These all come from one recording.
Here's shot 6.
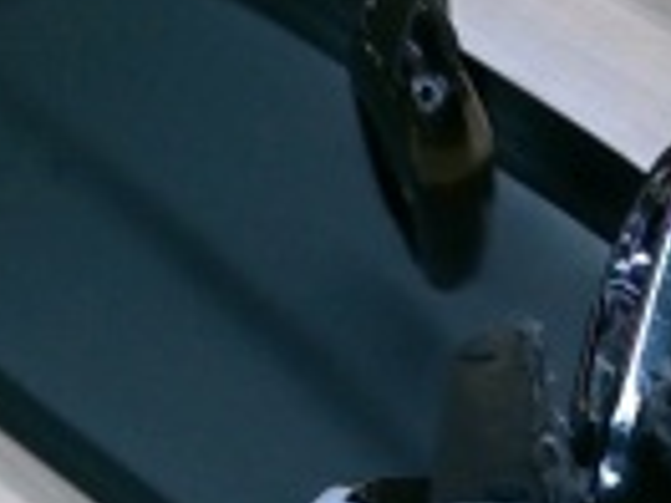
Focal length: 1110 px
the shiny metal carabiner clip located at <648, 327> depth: 92 millimetres
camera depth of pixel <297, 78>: 345 millimetres
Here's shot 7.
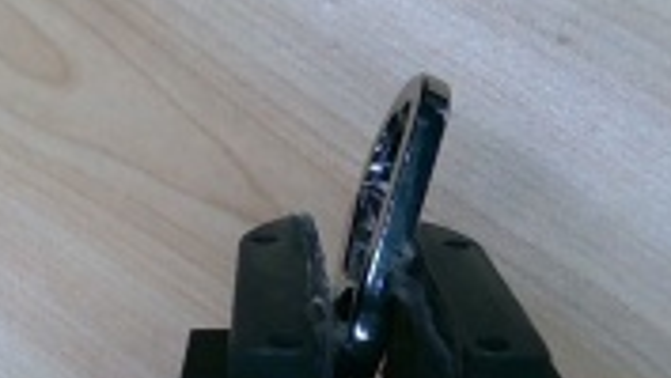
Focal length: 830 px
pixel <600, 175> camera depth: 147 millimetres
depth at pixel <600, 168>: 148 millimetres
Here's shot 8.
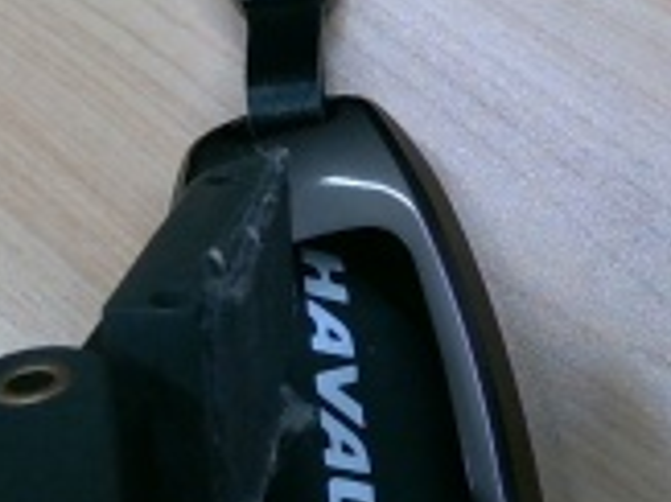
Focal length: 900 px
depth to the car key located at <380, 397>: 114 millimetres
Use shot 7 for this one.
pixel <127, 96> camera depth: 152 millimetres
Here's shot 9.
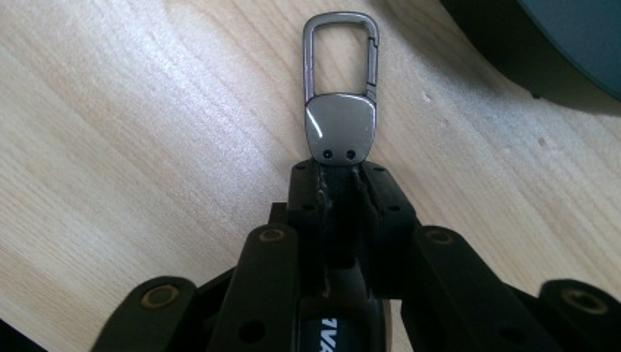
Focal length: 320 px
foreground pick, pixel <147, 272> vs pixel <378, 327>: pixel <378, 327>
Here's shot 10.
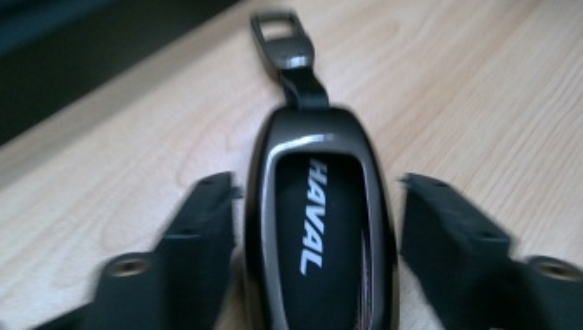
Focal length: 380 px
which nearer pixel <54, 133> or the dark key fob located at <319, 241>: the dark key fob located at <319, 241>
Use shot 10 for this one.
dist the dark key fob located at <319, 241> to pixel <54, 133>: 104 millimetres
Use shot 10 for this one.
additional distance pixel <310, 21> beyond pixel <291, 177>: 81 millimetres
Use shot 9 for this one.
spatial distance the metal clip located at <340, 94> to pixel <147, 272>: 97 millimetres
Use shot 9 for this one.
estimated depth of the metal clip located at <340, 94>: 78 millimetres
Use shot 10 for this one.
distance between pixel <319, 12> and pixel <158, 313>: 160 millimetres
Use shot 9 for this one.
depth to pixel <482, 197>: 107 millimetres
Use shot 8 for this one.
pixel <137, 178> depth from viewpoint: 143 millimetres
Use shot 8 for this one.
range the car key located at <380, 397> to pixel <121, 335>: 50 millimetres
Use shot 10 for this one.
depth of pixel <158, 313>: 52 millimetres
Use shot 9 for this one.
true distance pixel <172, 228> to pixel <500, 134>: 115 millimetres
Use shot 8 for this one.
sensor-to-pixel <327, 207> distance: 123 millimetres
